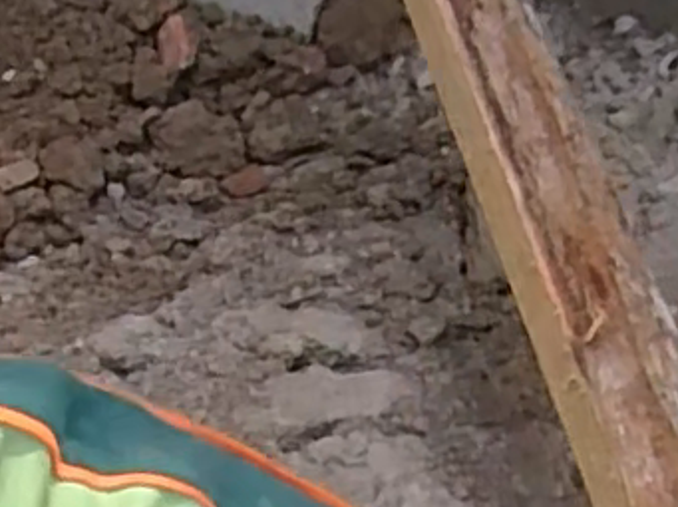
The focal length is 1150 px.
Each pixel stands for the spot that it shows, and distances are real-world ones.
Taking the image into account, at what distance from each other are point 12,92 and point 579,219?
52.2 centimetres

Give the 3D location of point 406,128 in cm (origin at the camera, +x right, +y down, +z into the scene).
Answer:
(4.9, -9.4, 87.6)

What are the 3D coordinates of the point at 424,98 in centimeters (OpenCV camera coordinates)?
(6.6, -12.2, 91.6)

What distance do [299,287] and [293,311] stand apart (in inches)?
0.98

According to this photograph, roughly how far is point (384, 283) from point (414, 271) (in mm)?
21

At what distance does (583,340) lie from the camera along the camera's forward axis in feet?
1.497

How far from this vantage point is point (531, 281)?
480mm

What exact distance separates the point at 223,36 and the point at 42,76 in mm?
150

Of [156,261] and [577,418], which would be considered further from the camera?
[156,261]

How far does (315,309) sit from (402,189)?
140 millimetres

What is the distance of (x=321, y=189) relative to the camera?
2.693 ft

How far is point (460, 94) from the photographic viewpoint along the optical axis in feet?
1.717

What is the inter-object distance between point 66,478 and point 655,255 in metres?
0.533

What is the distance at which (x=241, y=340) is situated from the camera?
636mm

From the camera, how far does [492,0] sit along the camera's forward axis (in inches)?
21.17

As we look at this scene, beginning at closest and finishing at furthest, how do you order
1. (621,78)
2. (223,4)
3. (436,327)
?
(436,327)
(621,78)
(223,4)

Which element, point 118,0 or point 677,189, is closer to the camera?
point 677,189

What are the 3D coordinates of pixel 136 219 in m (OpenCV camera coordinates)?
(-0.144, -0.024, 0.813)

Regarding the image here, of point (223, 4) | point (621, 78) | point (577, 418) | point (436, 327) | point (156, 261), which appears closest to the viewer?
point (577, 418)

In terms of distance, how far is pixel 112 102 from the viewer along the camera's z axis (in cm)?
82.8

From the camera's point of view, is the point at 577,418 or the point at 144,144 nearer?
the point at 577,418

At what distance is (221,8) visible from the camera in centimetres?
92.8

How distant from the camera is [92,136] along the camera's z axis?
810 mm
